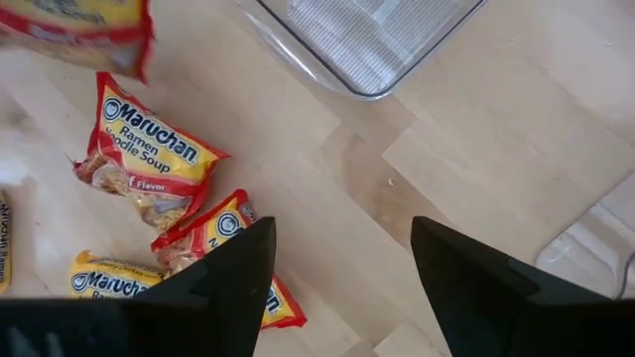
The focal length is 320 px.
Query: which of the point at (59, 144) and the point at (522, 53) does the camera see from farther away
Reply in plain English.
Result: I think the point at (59, 144).
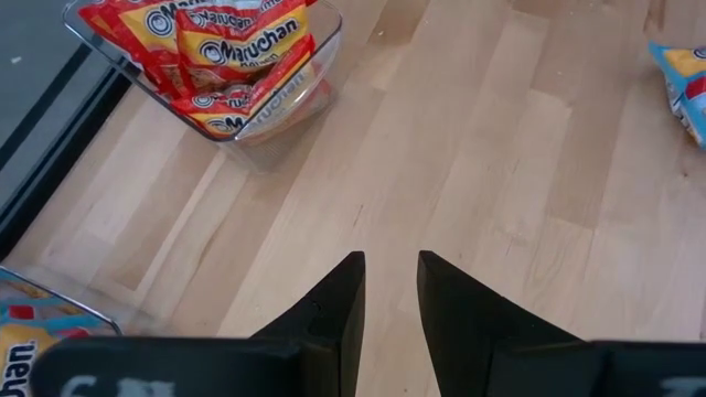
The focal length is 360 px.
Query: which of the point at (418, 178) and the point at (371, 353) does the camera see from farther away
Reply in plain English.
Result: I think the point at (418, 178).
